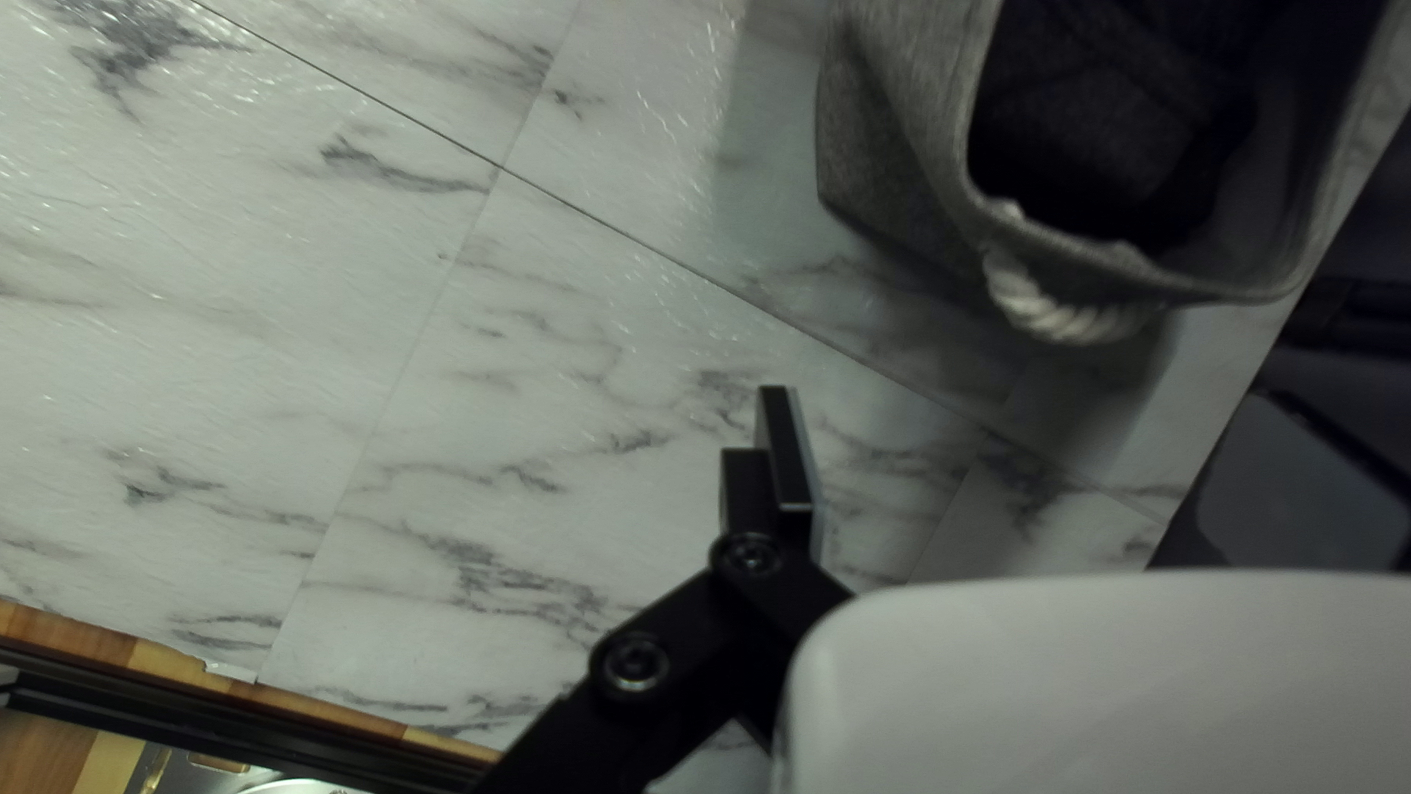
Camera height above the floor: 38.1 centimetres
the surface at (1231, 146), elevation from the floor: 8.0 centimetres
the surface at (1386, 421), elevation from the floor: 7.4 centimetres
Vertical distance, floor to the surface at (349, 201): 0.0 centimetres
